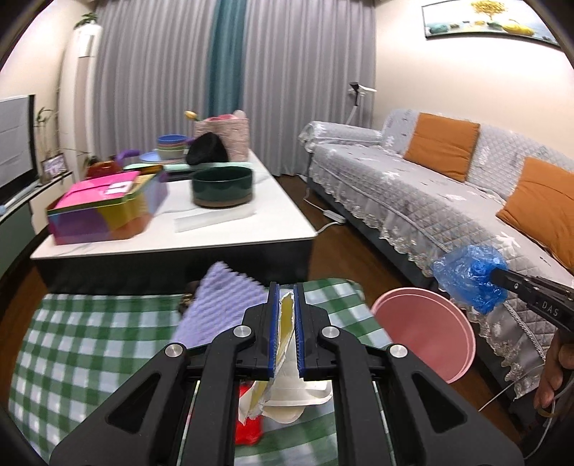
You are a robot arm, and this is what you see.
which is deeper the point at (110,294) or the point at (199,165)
point at (199,165)
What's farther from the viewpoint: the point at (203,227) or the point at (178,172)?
point at (178,172)
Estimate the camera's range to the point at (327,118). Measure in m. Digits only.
2.046
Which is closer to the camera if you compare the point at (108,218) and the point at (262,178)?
point at (108,218)
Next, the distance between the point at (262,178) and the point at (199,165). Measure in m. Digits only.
0.222
